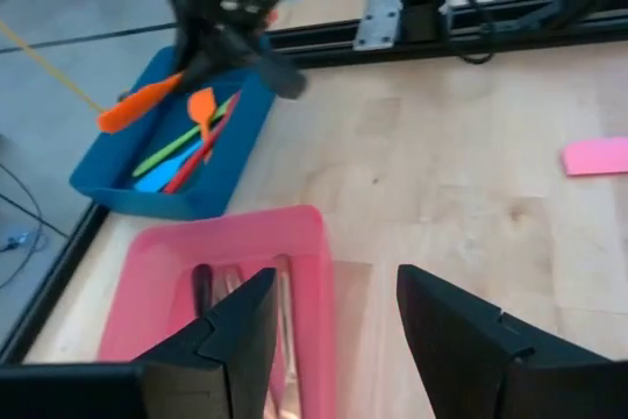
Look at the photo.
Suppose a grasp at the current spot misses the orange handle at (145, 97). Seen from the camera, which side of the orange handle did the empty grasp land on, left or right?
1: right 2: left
1
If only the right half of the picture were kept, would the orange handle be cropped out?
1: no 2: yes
2
